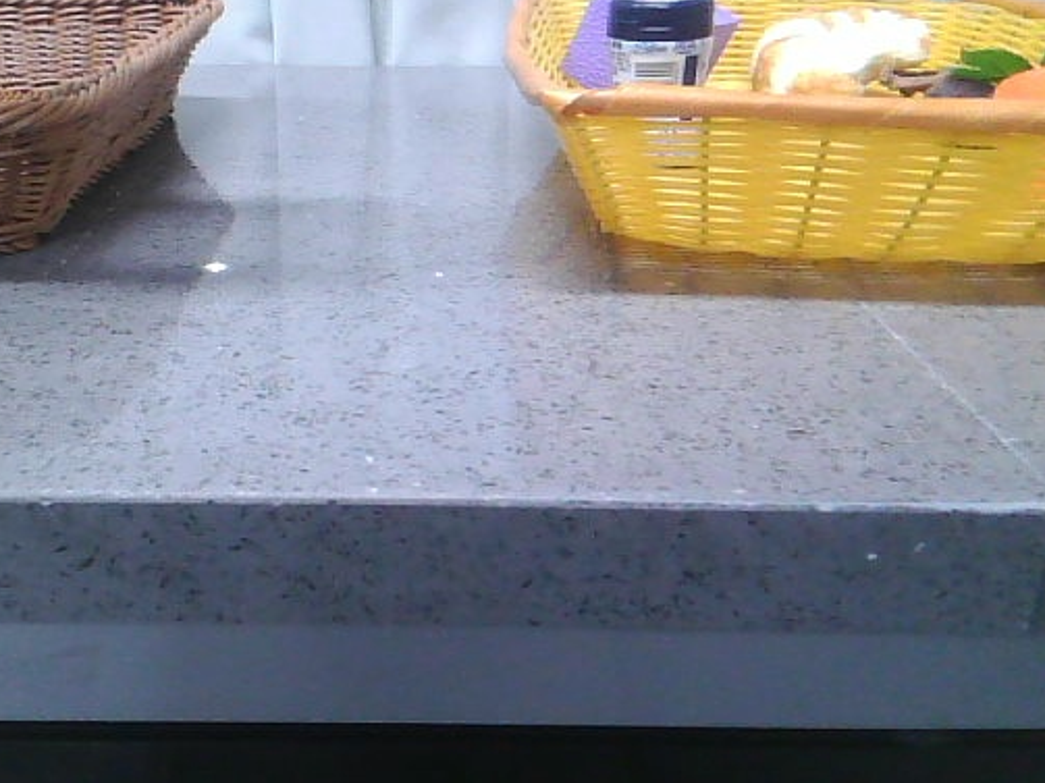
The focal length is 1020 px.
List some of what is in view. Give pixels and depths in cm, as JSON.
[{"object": "white bread roll", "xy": [827, 52], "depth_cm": 58.1}, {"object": "yellow plastic woven basket", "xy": [740, 169], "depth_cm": 34.7}, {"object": "small dark-capped jar", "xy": [663, 40], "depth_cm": 46.9}, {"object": "purple box", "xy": [588, 65], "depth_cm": 57.9}, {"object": "dark brown item in basket", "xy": [944, 86], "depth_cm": 53.2}]
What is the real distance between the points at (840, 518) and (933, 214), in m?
0.15
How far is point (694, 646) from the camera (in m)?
0.29
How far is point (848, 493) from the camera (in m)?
0.25
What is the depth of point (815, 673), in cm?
29.4
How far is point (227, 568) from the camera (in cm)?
25.9
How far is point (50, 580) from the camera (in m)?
0.26
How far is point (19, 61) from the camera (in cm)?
65.9
